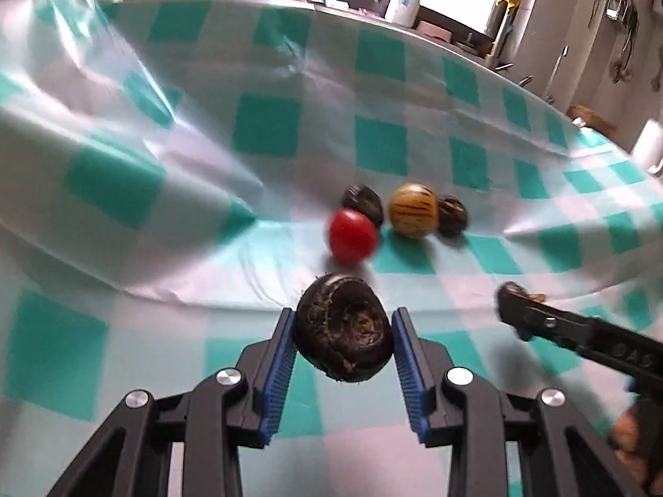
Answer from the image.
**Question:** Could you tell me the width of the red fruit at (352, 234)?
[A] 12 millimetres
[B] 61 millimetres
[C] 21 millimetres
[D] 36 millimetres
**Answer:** [D]

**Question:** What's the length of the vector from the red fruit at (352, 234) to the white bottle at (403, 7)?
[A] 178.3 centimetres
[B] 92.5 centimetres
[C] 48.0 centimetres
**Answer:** [B]

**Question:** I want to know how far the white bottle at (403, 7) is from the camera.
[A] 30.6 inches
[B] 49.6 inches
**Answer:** [A]

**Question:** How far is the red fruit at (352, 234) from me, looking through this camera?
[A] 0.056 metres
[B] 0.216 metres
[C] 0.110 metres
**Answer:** [B]

